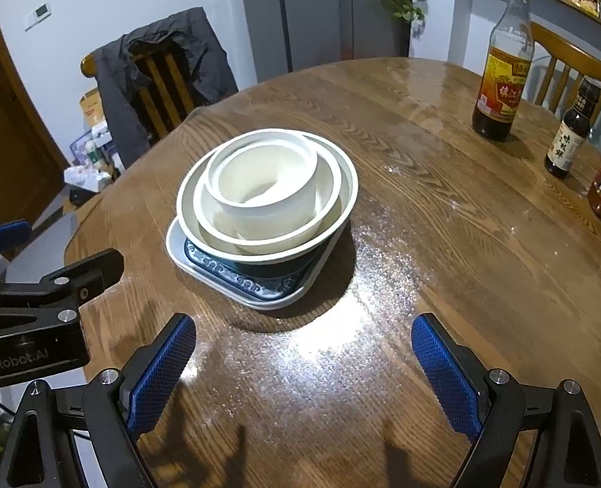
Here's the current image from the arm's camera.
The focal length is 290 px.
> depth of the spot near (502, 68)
249 mm
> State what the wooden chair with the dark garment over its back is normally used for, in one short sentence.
It is normally used for sitting on.
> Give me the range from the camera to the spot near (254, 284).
234 mm
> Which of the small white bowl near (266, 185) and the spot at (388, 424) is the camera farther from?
the small white bowl near (266, 185)
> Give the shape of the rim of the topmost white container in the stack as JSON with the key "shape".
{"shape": "round"}
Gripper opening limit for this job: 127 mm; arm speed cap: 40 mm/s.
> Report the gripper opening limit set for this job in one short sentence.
The gripper opening limit is 127 mm.
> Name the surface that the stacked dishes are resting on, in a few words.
A shiny brown wooden table
